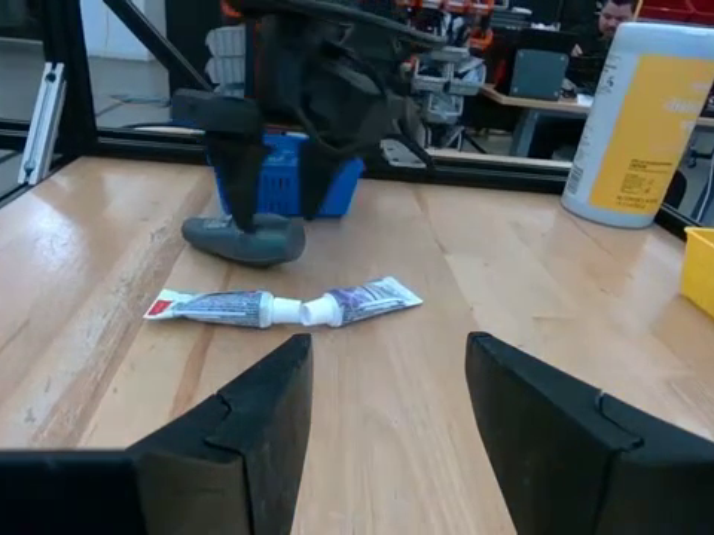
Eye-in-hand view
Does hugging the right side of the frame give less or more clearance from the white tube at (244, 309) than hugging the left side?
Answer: More
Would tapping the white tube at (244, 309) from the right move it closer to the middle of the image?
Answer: No
